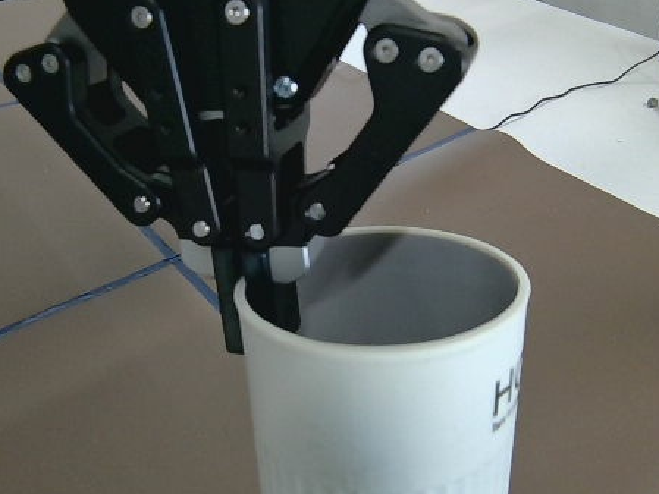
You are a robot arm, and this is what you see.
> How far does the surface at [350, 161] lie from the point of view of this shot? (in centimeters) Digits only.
18.2
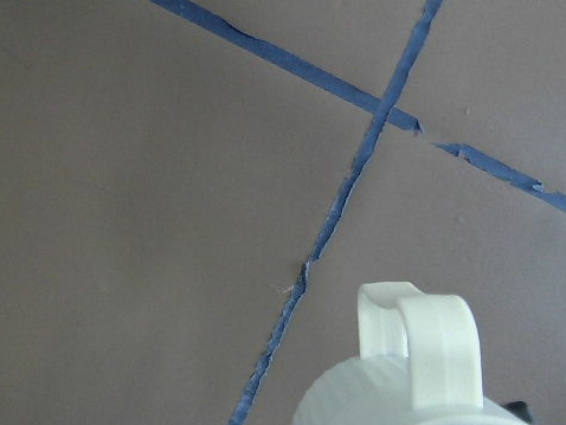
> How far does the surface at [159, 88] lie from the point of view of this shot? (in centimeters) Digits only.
32.0
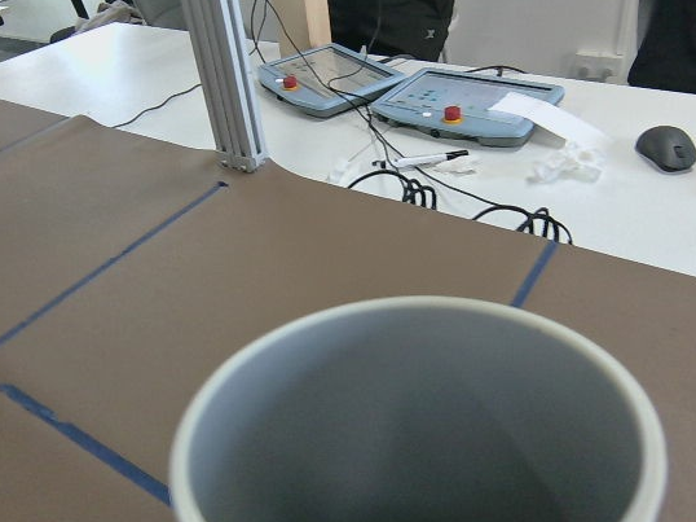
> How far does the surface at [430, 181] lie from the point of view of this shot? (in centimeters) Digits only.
90.4
